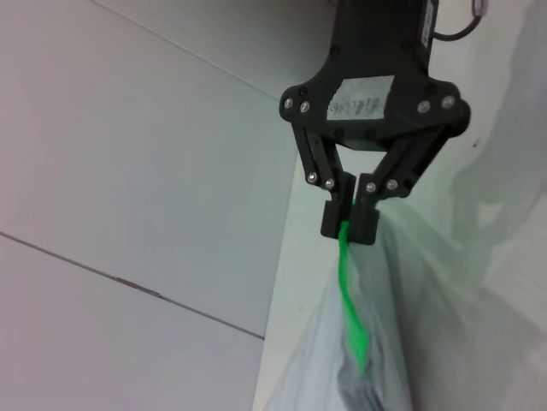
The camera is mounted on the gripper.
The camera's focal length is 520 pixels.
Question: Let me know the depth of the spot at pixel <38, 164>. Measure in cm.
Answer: 54.5 cm

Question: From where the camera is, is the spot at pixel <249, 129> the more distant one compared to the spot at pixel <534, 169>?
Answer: yes

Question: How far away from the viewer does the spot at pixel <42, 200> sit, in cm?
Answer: 52.8 cm

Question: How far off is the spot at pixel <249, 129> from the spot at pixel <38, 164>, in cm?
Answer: 29.7 cm

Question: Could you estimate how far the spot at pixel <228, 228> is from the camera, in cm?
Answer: 63.1 cm

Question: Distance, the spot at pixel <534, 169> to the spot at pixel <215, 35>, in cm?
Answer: 61.6 cm

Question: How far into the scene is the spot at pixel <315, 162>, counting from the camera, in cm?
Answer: 23.9 cm

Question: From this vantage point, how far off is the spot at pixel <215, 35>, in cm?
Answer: 80.3 cm

